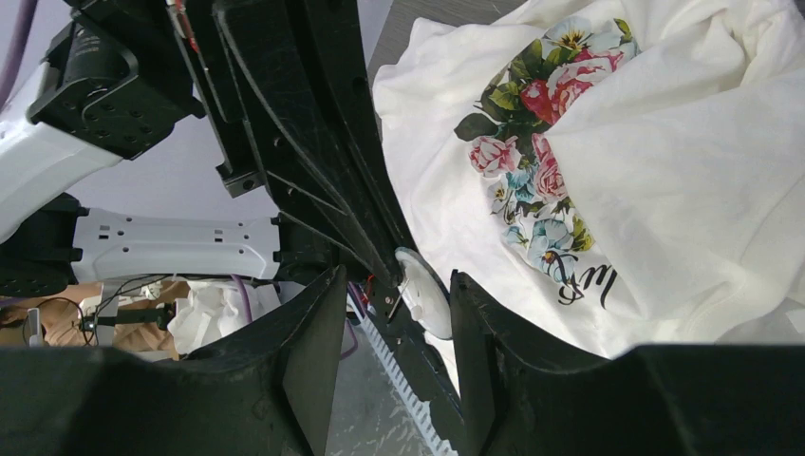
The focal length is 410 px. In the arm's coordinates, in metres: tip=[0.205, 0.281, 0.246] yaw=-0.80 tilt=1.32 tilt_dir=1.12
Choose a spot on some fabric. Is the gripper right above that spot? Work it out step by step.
Fabric: pixel (669, 123)
Spot straight below the gripper: (633, 302)
Offset right in the picture ~ 0.052 m
Offset up in the picture ~ 0.086 m
Picture right, in the arm's axes = (cos(yaw), sin(yaw)) = (cos(-0.80), sin(-0.80)) = (0.697, -0.717)
Picture up, in the arm's axes = (-sin(yaw), cos(yaw)) = (0.717, 0.697)
Move = offset right * picture right + offset up * picture up = 0.052 * (0.697, -0.717) + 0.086 * (0.717, 0.697) = (0.098, 0.023) m
Target = tip + move = (0.205, 0.281) + (0.098, 0.023) = (0.303, 0.304) m
Length of the move = sqrt(0.098**2 + 0.023**2) = 0.101 m
Lined up (within 0.02 m)? 0.101 >= 0.02, so no
